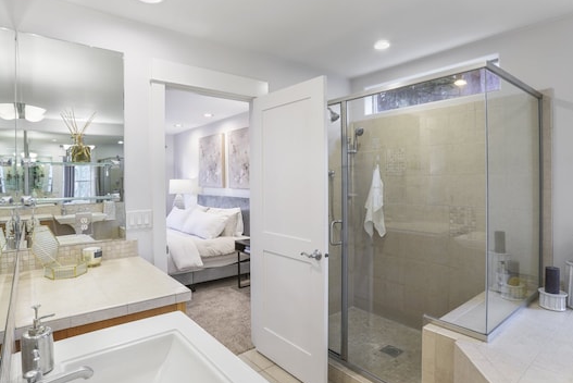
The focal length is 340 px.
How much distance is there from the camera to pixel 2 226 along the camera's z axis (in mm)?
1023

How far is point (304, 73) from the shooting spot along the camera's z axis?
3.12m

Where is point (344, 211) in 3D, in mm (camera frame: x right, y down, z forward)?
(455, 156, 2738)

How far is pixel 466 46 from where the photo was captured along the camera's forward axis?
267 cm

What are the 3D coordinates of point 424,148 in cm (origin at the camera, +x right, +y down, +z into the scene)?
(112, -35, 280)

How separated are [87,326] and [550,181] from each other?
2.85m

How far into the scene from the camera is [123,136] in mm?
2138

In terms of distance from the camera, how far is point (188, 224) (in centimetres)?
498

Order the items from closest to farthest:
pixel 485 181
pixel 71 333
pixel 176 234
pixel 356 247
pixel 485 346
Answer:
1. pixel 71 333
2. pixel 485 346
3. pixel 485 181
4. pixel 356 247
5. pixel 176 234

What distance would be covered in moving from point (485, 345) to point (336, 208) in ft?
4.40

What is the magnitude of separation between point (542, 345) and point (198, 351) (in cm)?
168

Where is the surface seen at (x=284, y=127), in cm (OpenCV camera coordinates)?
(-2, -46, 246)

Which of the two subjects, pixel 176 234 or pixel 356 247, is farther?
pixel 176 234

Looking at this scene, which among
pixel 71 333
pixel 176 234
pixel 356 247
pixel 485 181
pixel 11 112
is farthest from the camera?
pixel 176 234

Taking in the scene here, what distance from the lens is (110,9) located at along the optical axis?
200 centimetres

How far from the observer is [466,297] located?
8.32 feet

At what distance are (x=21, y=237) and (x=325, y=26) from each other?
2.13m

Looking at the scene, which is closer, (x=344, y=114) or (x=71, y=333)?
(x=71, y=333)

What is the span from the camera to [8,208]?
102 centimetres

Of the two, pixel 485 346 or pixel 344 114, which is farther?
pixel 344 114

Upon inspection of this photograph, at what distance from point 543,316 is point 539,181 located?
89 cm

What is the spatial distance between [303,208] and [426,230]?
1.22 meters

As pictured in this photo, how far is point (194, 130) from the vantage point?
6.54 meters
